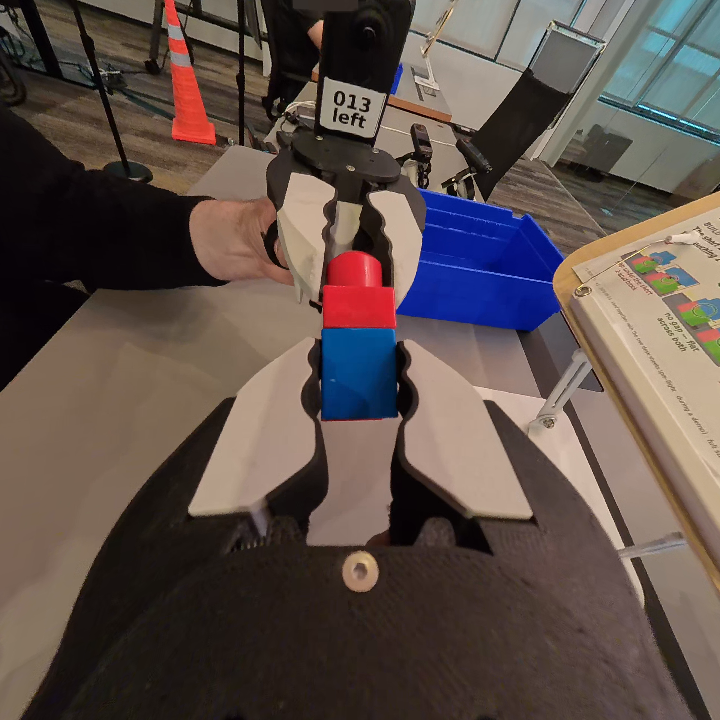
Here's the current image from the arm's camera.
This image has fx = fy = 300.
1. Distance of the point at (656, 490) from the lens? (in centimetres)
36.4 cm
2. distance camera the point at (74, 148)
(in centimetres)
185.8 cm
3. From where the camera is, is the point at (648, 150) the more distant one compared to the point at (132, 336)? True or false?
true
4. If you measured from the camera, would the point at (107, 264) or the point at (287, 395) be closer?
the point at (287, 395)
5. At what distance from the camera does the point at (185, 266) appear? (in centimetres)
29.9 cm
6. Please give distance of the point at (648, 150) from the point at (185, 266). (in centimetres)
642.8 cm
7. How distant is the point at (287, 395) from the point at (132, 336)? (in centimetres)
32.2 cm
